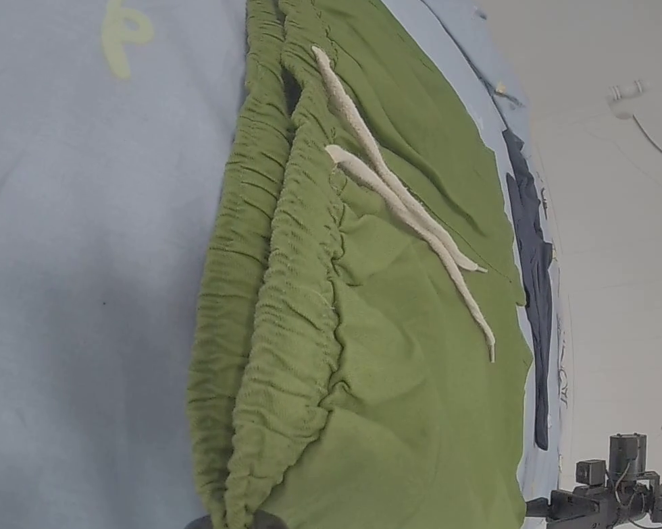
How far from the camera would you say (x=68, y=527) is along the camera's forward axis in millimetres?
56

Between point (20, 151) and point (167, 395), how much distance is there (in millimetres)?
87

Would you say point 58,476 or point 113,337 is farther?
point 113,337

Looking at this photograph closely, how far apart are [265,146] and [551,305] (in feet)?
2.89

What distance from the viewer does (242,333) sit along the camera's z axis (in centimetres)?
10.0

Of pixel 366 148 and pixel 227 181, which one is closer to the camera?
pixel 227 181

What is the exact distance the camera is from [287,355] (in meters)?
0.09

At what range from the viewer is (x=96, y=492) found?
0.216 feet

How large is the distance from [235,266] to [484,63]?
2.997 feet

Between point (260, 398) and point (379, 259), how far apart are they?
86 mm

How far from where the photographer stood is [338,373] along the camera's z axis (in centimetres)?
10.1

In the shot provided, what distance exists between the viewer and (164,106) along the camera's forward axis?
121 mm

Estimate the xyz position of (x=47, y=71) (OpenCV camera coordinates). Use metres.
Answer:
(-0.087, -0.071, 0.087)

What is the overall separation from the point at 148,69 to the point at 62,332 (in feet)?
0.35

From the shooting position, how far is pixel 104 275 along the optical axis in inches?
3.45

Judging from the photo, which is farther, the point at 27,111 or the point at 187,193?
the point at 187,193

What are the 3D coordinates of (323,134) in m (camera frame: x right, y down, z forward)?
(-0.002, -0.055, 0.149)

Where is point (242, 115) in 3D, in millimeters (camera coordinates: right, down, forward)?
(-33, -62, 138)

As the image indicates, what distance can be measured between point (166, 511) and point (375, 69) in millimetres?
245

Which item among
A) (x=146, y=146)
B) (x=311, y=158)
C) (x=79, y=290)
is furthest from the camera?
(x=311, y=158)

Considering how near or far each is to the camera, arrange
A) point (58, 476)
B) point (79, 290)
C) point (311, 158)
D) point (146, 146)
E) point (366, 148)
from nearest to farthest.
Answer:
point (58, 476), point (79, 290), point (146, 146), point (311, 158), point (366, 148)

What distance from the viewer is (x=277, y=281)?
10.1 cm

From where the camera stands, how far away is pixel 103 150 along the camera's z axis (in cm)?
9.7
